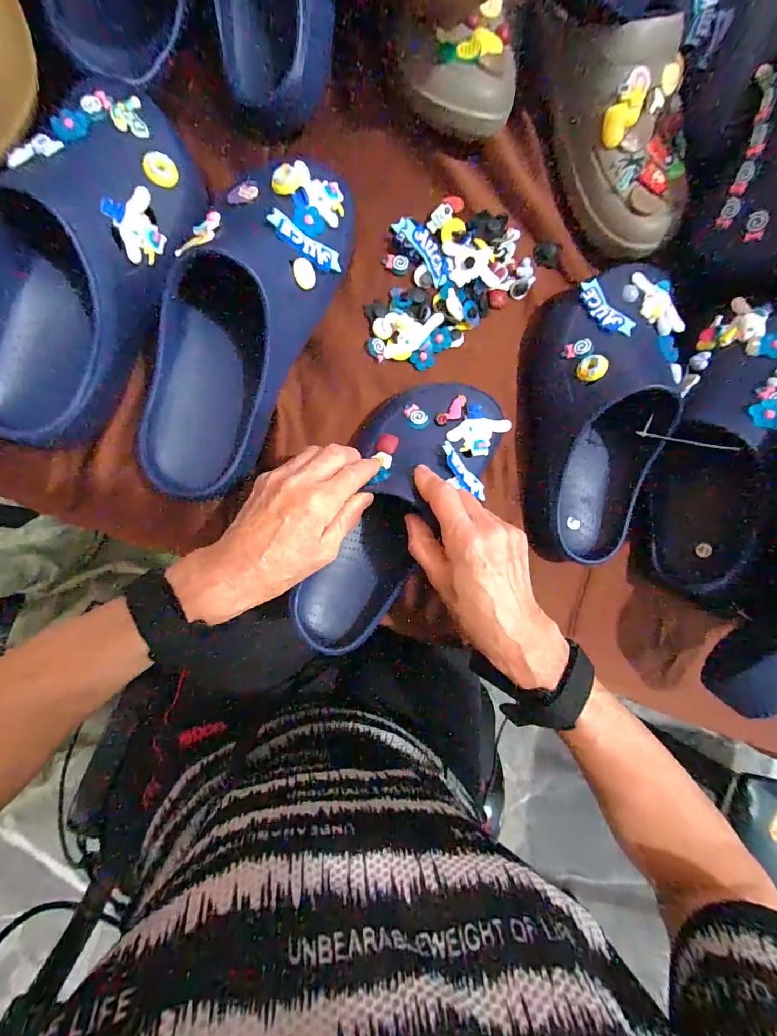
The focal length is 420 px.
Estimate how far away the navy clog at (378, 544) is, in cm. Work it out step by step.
Edge pixels: (450, 383), (346, 654)
Real size ≈ 24.1 cm
Size in pixels = sqrt((450 - 346)^2 + (654 - 383)^2) = 290 px
Depth = focal length * real size / size in pixels = 420 * 24.1 / 290 = 34.9 cm
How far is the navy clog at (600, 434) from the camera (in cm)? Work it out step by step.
Edge pixels: (604, 271), (594, 565)
Real size ≈ 27.4 cm
Size in pixels = sqrt((604 - 594)^2 + (565 - 271)^2) = 294 px
Depth = focal length * real size / size in pixels = 420 * 27.4 / 294 = 39.1 cm
